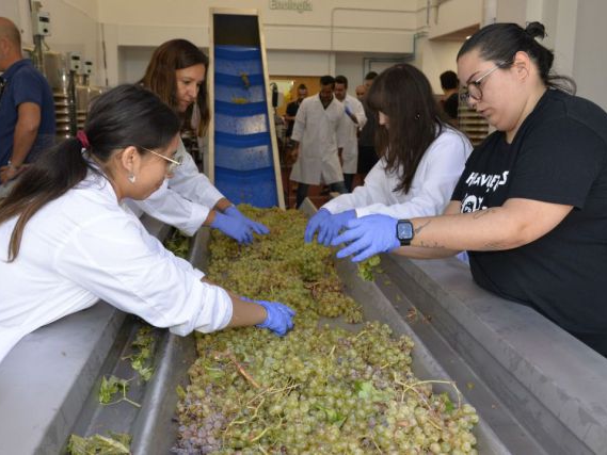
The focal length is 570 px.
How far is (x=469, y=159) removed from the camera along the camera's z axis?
207cm

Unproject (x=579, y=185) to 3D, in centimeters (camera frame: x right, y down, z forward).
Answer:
(70, -11, 140)

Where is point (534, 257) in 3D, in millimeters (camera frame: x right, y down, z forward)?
(676, 87, 1619)

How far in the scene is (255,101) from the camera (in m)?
5.96

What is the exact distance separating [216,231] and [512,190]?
6.41 ft

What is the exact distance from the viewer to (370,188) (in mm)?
3104

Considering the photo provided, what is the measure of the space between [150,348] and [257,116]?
173 inches

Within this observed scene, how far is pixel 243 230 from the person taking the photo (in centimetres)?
278

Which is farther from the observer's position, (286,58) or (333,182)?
(286,58)

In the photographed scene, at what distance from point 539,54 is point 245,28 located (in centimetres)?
518

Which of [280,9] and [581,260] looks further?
[280,9]

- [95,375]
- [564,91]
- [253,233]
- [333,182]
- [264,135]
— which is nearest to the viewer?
[95,375]

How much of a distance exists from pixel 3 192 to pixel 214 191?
5.51 ft

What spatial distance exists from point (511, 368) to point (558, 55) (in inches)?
160

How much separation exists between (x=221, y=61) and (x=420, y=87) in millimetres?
3935

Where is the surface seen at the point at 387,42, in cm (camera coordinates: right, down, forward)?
(186, -408, 1236)

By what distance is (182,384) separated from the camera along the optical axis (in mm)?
1560

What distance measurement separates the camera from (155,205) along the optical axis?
2.60 m

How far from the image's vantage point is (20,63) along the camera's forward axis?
12.6 ft

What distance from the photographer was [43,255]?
1.48m

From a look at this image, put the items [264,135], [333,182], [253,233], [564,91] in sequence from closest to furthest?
[564,91] → [253,233] → [264,135] → [333,182]

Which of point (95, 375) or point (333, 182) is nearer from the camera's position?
point (95, 375)

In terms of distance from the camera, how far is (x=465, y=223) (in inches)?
60.4
